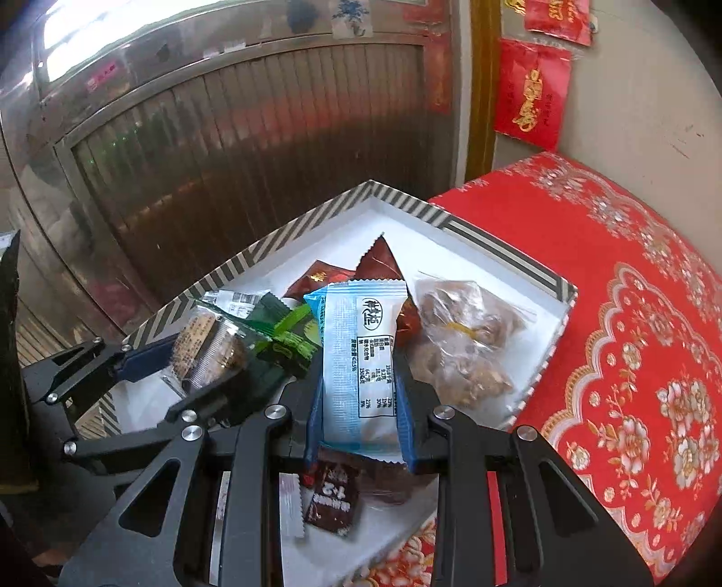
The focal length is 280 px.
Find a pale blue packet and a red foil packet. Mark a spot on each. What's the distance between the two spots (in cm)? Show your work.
Pale blue packet: pixel (362, 310), depth ≈ 11.6 cm
Red foil packet: pixel (537, 117), depth ≈ 42.5 cm
Difference in the image plane ≈ 56.6 cm
Depth difference = 42.5 - 11.6 = 30.9 cm
Distance = √(difference in the image plane² + depth difference²) = √(56.6² + 30.9²) = 64.5 cm
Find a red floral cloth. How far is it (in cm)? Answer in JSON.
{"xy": [540, 202], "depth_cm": 29.9}
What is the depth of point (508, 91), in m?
0.449
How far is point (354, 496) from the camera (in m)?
0.123
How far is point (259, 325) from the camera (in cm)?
16.1
